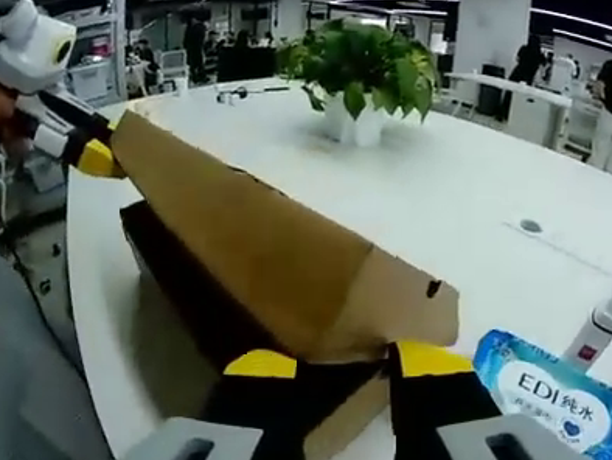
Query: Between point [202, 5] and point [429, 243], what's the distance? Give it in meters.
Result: Around 6.901 m
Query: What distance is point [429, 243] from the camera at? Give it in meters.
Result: Around 0.413 m
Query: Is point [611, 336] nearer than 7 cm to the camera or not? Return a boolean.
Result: False
